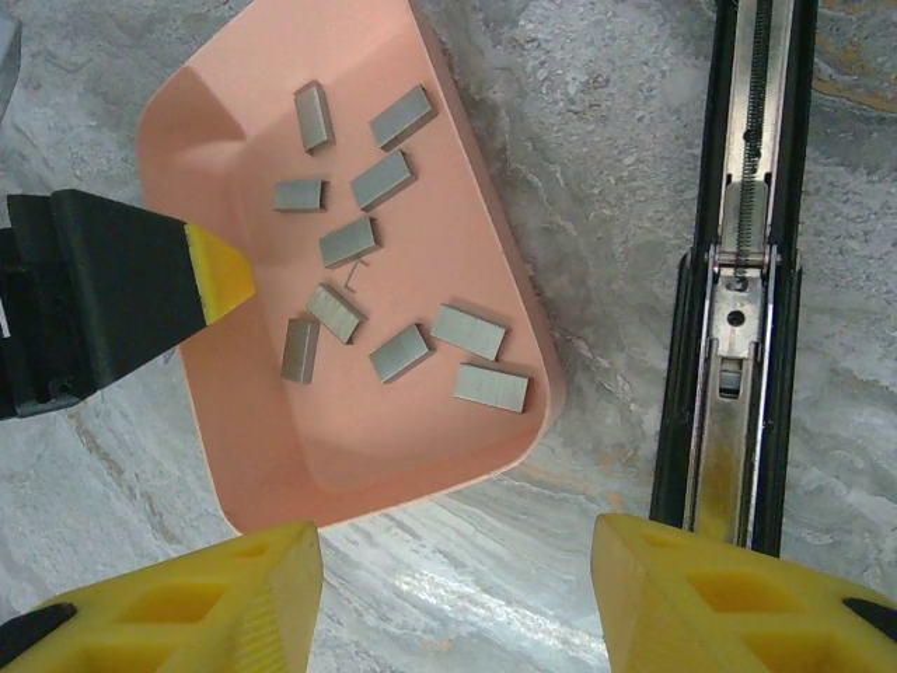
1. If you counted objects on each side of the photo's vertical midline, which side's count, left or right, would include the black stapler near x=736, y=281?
right
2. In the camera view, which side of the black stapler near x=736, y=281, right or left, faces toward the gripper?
left
